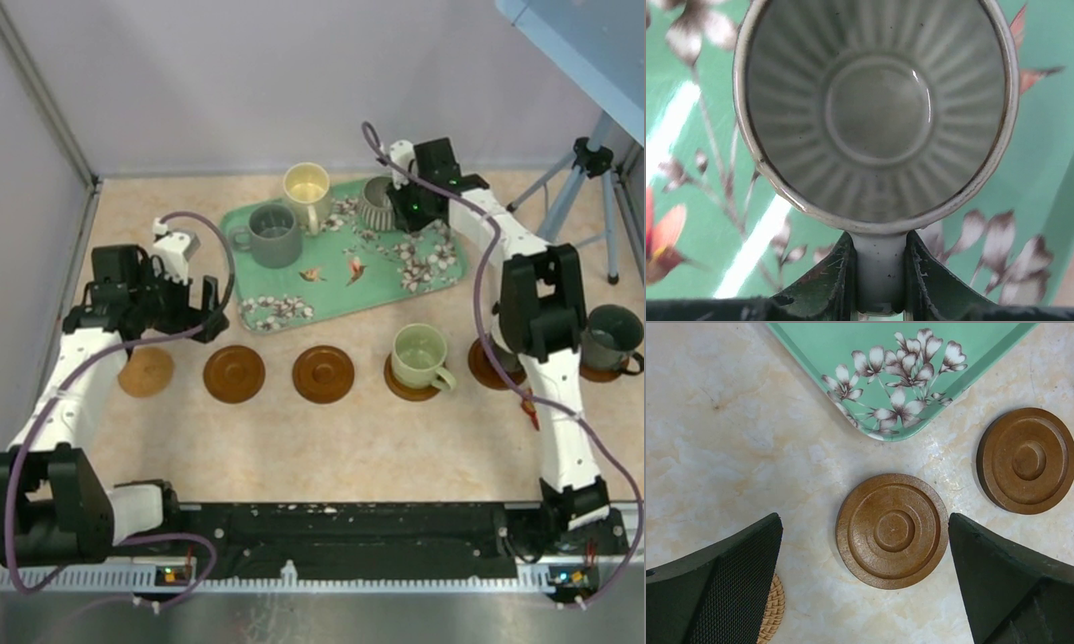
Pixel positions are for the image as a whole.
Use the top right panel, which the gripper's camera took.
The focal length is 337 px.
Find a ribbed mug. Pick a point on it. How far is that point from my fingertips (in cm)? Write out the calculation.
Where the fingertips would meet: pixel (884, 235), depth ≈ 14.9 cm
Ribbed mug: pixel (878, 109), depth ≈ 13.8 cm
Ahead = object depth − fingertip depth = 13.8 − 14.9 = -1.1 cm
Right of the fingertips ≈ -0.2 cm
Down from the fingertips ≈ -5.3 cm
Total distance = √(ahead² + right² + down²) = √((-1.1)² + (-0.2)² + (-5.3)²) = 5.4 cm
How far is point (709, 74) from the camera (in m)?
0.17
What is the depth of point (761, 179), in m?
0.17
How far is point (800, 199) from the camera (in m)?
0.11
